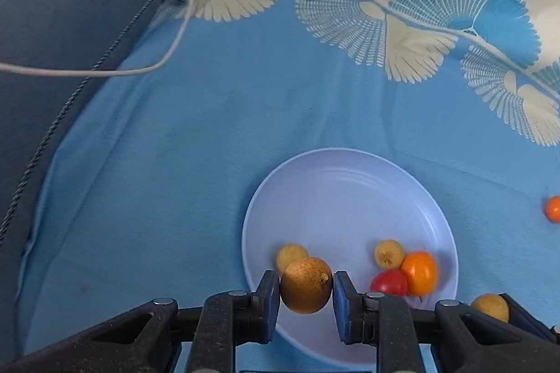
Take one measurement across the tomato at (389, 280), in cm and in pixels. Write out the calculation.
Actual size ≈ 2.9 cm
Endpoints: (373, 278), (408, 284)
Size in pixels = √((408 - 373)² + (284 - 278)²) = 36 px
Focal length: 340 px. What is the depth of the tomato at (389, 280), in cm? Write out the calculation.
Distance from the camera = focal length × actual size / size in pixels = 340 × 2.9 / 36 = 27.4 cm
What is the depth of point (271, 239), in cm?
26.9
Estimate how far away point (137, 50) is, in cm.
33.2
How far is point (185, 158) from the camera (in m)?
0.291
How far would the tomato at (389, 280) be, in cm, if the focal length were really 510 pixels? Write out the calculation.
Distance from the camera = focal length × actual size / size in pixels = 510 × 2.9 / 36 = 41.1 cm
